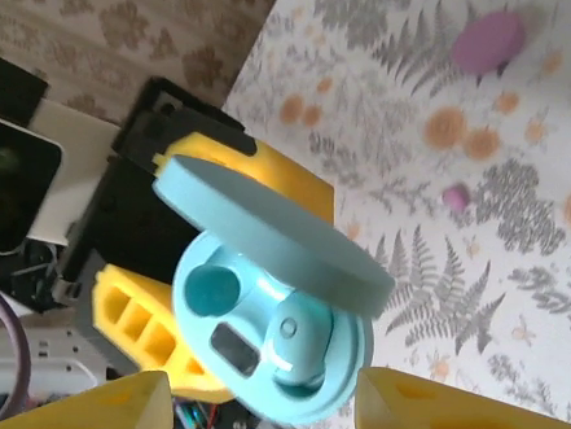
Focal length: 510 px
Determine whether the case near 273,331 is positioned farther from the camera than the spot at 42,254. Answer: No
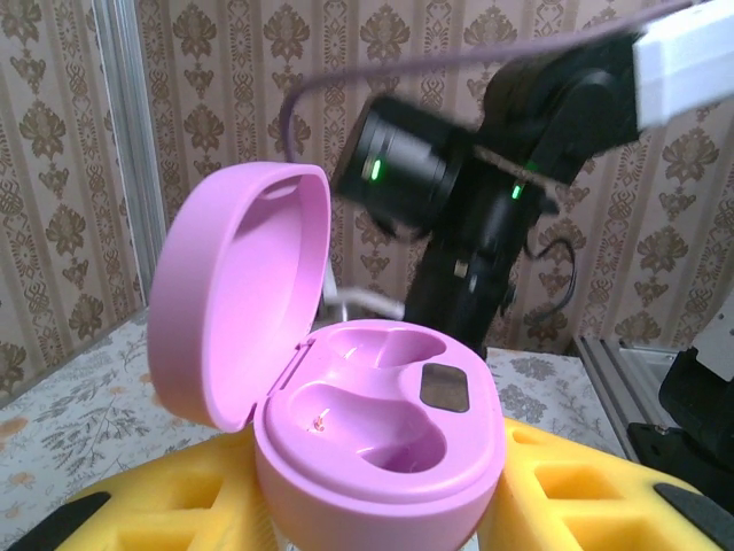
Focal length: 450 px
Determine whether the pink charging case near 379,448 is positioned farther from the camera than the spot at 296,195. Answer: No
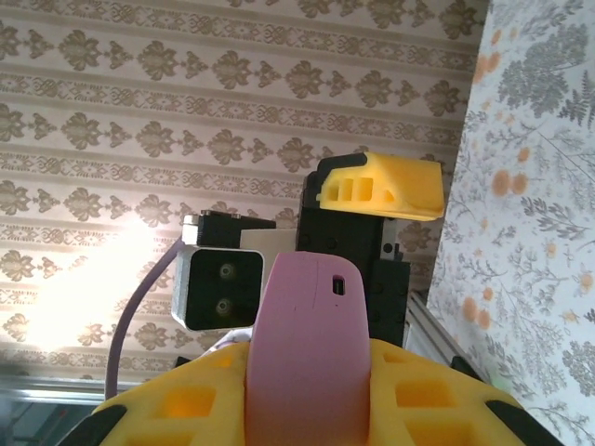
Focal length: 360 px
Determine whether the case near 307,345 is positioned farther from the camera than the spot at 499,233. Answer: No
